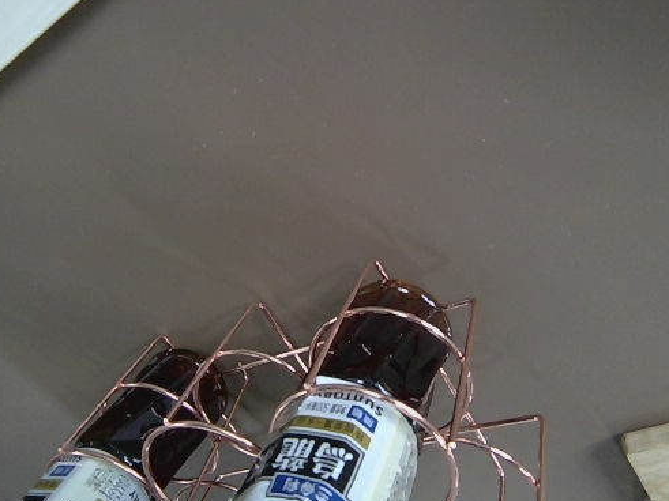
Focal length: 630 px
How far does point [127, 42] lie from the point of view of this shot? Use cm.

Approximately 32.5 cm

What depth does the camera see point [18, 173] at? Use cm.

Approximately 38.3 cm

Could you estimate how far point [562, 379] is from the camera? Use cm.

Approximately 41.7 cm

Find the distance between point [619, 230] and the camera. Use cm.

Approximately 34.9 cm

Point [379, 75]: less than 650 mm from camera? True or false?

True

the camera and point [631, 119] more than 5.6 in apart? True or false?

True

